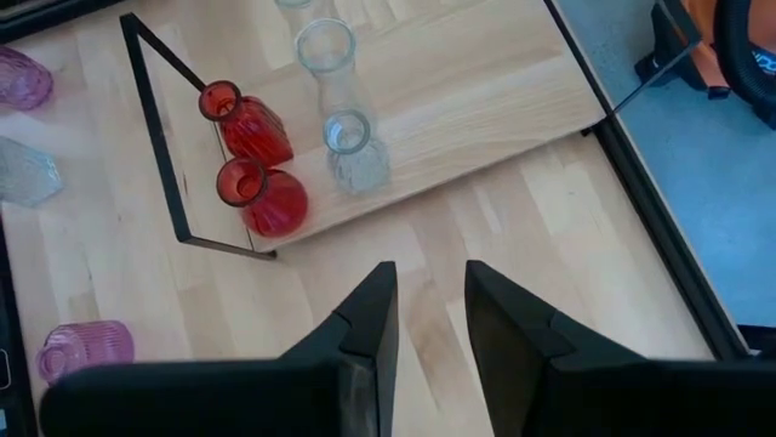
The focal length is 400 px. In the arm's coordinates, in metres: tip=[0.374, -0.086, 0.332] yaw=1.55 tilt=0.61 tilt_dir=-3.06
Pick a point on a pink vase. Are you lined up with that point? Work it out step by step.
Pink vase: at (92, 344)
Going straight down, the gripper lands at: (419, 311)
Error right in the image ≈ -0.328 m
Error up in the image ≈ -0.036 m
Image right, in the arm's axes = (cos(yaw), sin(yaw)) = (cos(1.55), sin(1.55)) = (0.021, 1.000)
Image up, in the arm's axes = (-sin(yaw), cos(yaw)) = (-1.000, 0.021)
Move = error right * image right + error up * image up = -0.328 * (0.021, 1.000) + (-0.036) * (-1.000, 0.021) = (0.029, -0.329) m
New position = tip + move = (0.374, -0.086) + (0.029, -0.329) = (0.403, -0.415) m
Length of the move = sqrt(0.029^2 + (-0.329)^2) = 0.330 m
Lined up (within 0.02 m)? 0.330 >= 0.02, so no
